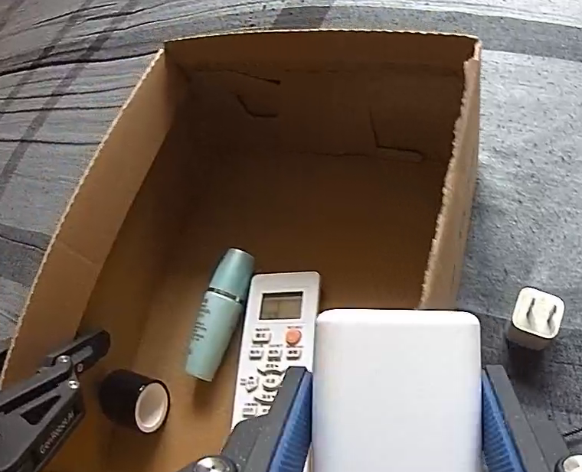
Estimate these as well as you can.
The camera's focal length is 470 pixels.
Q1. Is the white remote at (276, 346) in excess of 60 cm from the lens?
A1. nope

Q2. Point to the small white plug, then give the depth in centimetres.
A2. (536, 320), 24 cm

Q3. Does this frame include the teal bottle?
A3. yep

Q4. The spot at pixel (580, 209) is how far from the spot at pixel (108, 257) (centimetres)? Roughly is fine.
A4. 32 cm

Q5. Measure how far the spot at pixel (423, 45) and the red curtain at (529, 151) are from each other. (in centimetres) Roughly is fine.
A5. not visible

